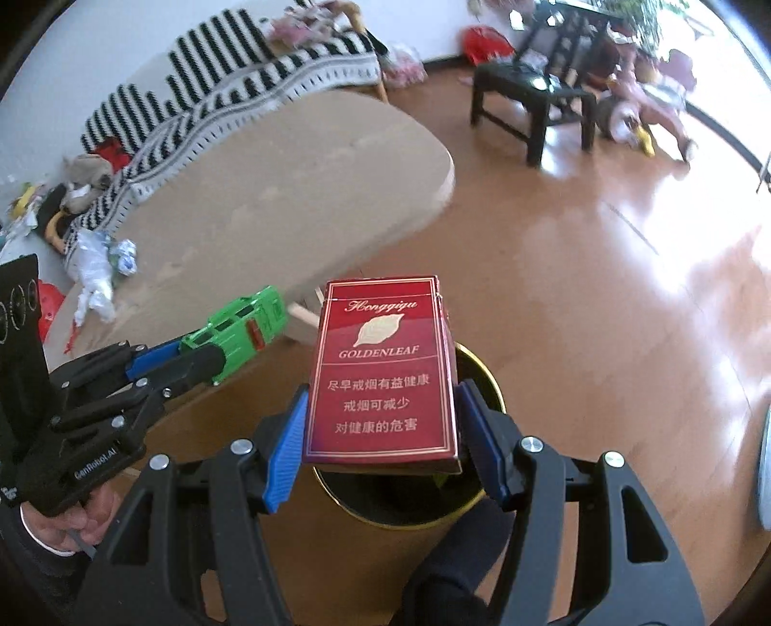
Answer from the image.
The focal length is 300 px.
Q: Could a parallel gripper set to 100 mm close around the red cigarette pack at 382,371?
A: Yes.
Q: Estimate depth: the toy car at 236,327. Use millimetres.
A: 159 mm.
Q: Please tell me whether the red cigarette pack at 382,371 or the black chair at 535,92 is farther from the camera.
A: The black chair.
